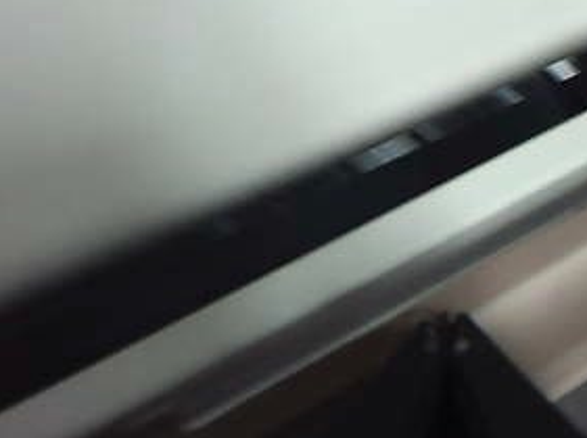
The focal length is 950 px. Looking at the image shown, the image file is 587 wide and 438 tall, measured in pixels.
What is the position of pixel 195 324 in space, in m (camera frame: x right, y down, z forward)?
(-0.012, 0.013, 0.120)

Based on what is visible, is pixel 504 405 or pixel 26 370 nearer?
pixel 504 405

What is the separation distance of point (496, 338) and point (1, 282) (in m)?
0.063

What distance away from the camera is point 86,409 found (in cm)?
11.7

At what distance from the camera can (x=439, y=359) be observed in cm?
11.5

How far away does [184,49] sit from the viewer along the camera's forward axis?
0.460 ft

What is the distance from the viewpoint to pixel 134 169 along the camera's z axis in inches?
5.19

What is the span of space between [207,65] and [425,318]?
0.048 metres

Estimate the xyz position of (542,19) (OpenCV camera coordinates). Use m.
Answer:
(0.039, -0.032, 0.146)

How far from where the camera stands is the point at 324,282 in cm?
12.3

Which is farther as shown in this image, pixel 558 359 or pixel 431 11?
pixel 431 11

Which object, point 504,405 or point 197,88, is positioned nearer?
point 504,405

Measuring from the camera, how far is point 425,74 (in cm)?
14.1

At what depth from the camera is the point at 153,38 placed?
14.1cm

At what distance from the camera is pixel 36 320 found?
0.133 meters

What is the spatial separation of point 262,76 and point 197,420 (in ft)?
0.159

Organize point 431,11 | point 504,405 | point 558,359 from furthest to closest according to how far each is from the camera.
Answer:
point 431,11, point 558,359, point 504,405

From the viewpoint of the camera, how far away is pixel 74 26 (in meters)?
0.141

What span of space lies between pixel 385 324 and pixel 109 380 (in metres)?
0.037

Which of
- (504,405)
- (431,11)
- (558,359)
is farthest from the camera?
(431,11)

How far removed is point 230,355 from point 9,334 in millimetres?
31

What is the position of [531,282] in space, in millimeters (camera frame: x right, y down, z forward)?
(33, 9, 130)
